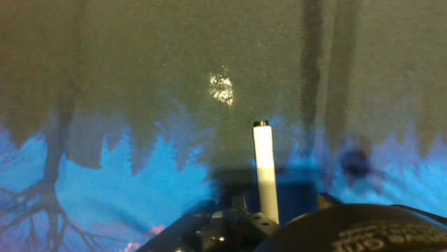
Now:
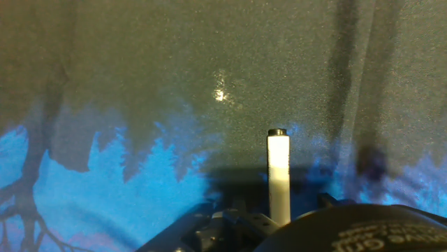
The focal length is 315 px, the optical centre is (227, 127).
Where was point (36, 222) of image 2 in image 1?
[59, 215]
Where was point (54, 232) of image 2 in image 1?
[75, 222]
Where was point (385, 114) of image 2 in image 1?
[352, 102]
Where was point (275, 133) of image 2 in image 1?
[259, 124]
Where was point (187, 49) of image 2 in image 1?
[178, 57]
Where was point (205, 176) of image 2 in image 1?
[202, 165]
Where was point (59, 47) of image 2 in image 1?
[68, 63]
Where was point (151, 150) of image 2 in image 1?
[154, 147]
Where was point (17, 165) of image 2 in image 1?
[38, 167]
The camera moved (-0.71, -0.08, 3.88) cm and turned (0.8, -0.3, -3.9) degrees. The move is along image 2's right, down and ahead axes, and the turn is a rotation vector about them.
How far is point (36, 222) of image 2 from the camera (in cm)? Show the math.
Match in image 1: (59, 215)
Lens distortion: small
Corrected for the turn = (59, 215) rotated by (-0.8, 0.3, 3.9) degrees = (55, 208)
Shift in x = 55 − 36 = 19 px
Pixels from centre = 55 − 227 = -172 px
Depth = (focal length × move right − pixels from centre × move ahead) ÷ shift = (315 × (-0.71) − (-172) × 3.88) ÷ 19 = (-223.65 − (-667.36)) ÷ 19 = 443.71 ÷ 19 = 23.4 cm
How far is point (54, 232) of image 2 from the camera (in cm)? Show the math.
Match in image 1: (75, 222)
Lens distortion: small
Corrected for the turn = (75, 222) rotated by (-0.8, 0.3, 3.9) degrees = (70, 216)
Shift in x = 70 − 54 = 16 px
Pixels from centre = 70 − 227 = -157 px
Depth = (focal length × move right − pixels from centre × move ahead) ÷ shift = (315 × (-0.71) − (-157) × 3.88) ÷ 16 = (-223.65 − (-609.16)) ÷ 16 = 385.51 ÷ 16 = 24.1 cm
